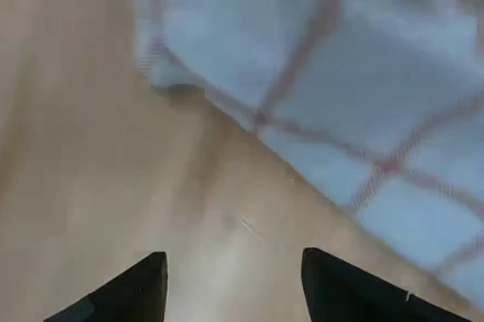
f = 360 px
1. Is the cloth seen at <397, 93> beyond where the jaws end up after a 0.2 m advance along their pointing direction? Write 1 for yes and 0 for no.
0
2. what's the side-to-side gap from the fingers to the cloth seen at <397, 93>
0.083 m right
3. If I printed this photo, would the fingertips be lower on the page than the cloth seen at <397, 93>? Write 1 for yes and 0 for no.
1
